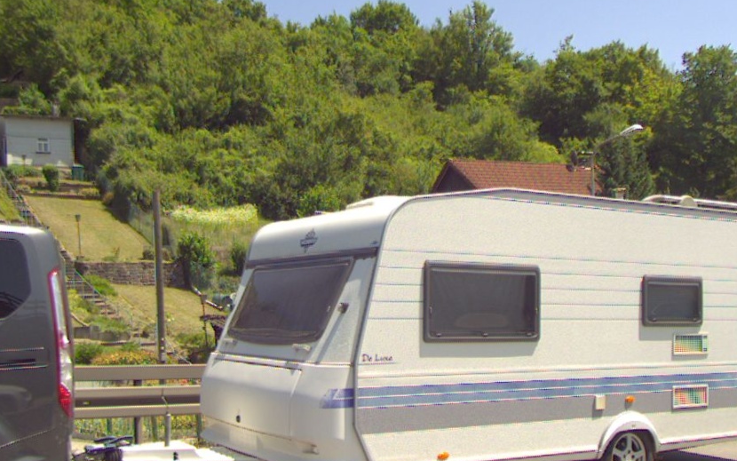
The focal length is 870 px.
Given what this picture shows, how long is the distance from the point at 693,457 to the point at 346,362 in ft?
10.9

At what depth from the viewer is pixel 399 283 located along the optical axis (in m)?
7.51

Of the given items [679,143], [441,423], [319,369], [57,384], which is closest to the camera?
[57,384]

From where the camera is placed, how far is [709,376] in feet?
26.5

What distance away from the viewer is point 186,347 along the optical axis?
18.3ft

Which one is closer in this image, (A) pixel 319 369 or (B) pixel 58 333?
(B) pixel 58 333

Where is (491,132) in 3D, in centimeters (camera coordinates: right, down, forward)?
(1004, -763, 7366)

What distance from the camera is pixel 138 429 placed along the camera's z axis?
5.24m

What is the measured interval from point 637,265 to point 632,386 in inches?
39.4

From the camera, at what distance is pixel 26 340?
16.0ft

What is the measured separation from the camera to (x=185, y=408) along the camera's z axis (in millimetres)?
5565

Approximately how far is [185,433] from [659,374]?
14.3ft

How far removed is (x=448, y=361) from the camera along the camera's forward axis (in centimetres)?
653

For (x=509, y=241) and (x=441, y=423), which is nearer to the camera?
(x=441, y=423)

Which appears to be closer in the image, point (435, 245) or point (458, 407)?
point (458, 407)

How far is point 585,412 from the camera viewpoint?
7207mm

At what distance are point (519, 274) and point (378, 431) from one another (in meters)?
1.63

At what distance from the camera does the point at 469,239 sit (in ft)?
22.1

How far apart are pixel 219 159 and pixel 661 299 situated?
4939 cm

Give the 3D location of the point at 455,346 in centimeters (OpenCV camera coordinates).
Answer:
(64, 84, 650)

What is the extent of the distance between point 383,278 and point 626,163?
29.3m

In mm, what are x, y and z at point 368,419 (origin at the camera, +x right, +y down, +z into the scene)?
(-8, 1446, 6871)

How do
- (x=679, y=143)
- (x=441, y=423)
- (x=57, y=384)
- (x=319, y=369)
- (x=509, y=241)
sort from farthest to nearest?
(x=679, y=143)
(x=319, y=369)
(x=509, y=241)
(x=441, y=423)
(x=57, y=384)
